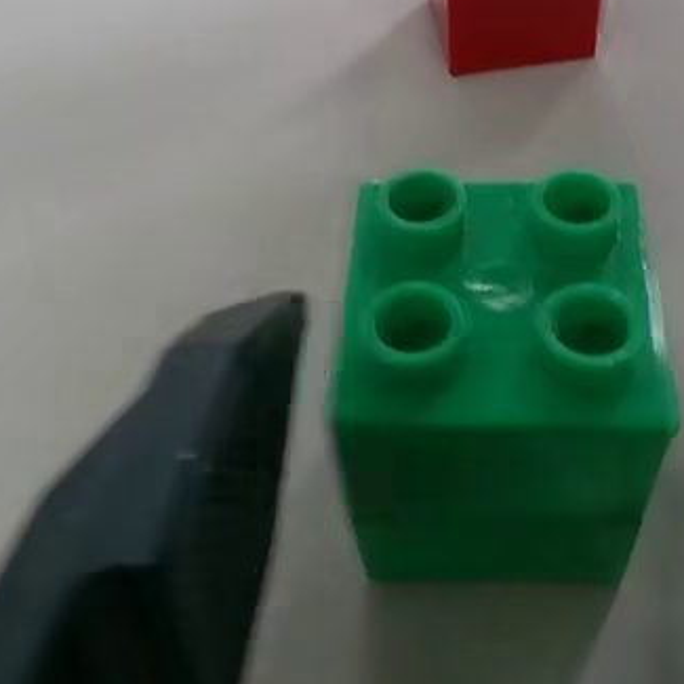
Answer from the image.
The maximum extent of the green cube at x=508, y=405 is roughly 4.6 cm.
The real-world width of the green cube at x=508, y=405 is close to 3.2 cm.
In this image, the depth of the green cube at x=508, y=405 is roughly 7.9 cm.
